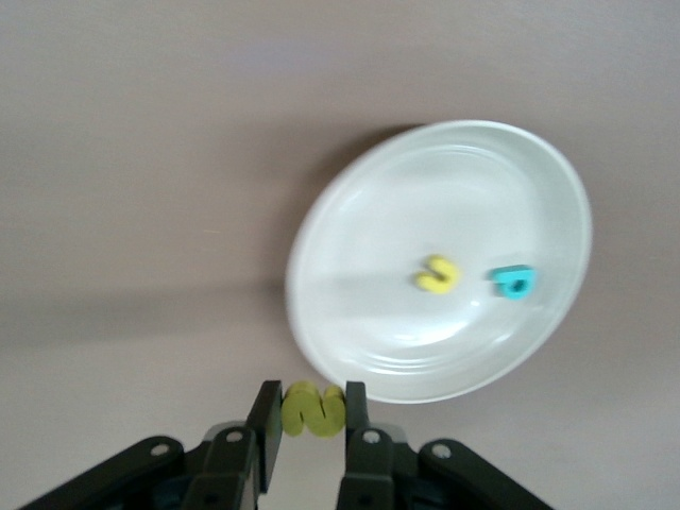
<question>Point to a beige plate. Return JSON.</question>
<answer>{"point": [351, 223]}</answer>
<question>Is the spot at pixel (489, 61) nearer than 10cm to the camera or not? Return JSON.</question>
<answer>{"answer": false}</answer>
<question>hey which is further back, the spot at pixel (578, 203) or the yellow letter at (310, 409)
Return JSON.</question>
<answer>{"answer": "spot at pixel (578, 203)"}</answer>
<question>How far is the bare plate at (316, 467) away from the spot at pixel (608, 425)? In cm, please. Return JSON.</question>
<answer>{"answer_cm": null}</answer>
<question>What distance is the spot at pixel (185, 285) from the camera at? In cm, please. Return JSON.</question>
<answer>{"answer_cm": 25.1}</answer>
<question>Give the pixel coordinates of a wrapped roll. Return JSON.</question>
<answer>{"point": null}</answer>
